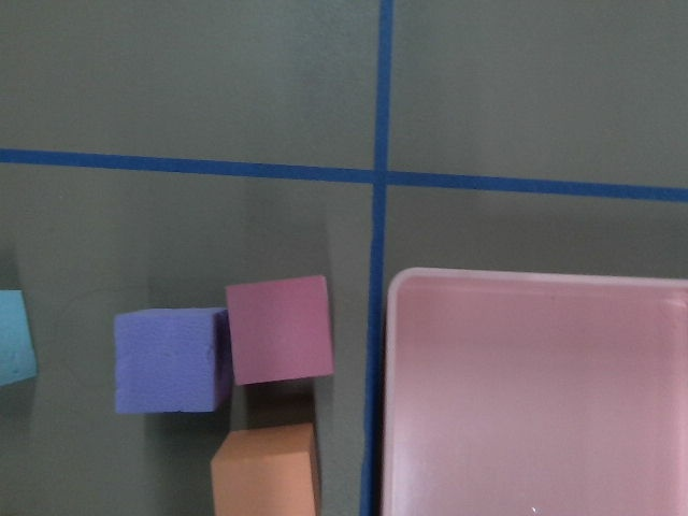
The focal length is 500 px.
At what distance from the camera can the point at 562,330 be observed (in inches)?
13.50

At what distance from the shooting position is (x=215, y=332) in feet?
0.929

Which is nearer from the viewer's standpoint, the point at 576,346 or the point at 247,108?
the point at 576,346

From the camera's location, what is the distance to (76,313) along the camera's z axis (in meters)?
0.354

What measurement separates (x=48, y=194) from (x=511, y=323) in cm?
34.4

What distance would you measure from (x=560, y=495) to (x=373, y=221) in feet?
0.736

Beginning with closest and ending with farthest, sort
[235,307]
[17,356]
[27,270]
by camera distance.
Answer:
[235,307]
[17,356]
[27,270]

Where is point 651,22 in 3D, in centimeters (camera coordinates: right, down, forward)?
(22.5, -17.2, 36.1)

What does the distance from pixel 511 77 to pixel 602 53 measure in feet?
0.227

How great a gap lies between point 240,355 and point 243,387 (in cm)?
6.9

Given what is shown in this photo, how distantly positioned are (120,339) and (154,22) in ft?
0.793

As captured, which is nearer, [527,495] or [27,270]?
[527,495]

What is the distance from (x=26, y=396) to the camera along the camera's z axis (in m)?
0.351

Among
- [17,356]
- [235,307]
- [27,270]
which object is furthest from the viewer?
[27,270]

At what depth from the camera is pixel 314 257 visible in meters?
0.352

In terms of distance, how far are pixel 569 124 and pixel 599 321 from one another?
14.2 centimetres

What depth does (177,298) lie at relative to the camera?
1.157 feet

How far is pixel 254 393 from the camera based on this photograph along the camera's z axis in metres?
0.340

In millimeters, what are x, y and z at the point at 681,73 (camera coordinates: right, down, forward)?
(244, -132, 357)

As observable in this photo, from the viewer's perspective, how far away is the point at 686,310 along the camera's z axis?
0.340 meters

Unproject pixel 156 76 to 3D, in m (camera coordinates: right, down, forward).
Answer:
(-0.139, -0.133, 0.368)

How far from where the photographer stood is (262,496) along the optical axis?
0.275 meters

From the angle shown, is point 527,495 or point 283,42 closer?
point 527,495
